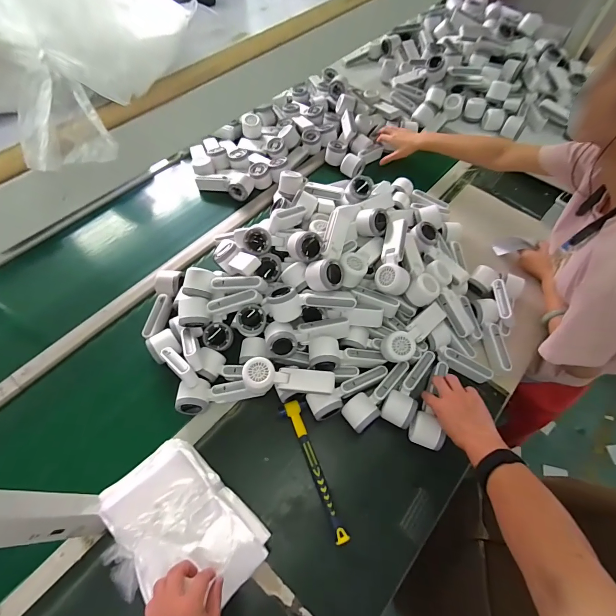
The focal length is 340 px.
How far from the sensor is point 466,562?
696 mm

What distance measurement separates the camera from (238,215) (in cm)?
93.7

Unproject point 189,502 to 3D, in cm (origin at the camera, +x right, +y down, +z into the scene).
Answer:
(-18.7, 30.5, 53.4)

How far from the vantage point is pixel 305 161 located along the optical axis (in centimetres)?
106.4

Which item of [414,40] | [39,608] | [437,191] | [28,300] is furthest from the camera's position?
[414,40]

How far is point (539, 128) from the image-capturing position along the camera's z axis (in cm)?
104.2

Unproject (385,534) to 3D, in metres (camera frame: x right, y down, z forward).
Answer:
(0.132, 0.382, 0.574)

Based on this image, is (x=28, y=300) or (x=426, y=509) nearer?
(x=426, y=509)

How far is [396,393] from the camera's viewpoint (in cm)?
64.0

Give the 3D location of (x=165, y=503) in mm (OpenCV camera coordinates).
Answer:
(-217, 297, 516)

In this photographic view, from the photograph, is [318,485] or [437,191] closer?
[318,485]

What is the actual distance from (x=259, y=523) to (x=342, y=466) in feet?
0.555

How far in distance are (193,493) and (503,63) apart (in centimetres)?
145.0

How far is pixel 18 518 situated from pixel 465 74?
146.0 cm

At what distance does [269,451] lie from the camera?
63.1 cm

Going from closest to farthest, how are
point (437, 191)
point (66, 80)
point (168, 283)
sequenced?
point (66, 80) < point (168, 283) < point (437, 191)

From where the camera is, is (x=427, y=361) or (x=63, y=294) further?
(x=63, y=294)

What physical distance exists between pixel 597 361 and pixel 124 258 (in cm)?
108.4

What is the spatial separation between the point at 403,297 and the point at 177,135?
0.820 meters

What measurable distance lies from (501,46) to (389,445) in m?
1.250

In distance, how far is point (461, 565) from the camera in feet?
2.282

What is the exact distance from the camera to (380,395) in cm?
64.6

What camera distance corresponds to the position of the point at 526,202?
99.1cm
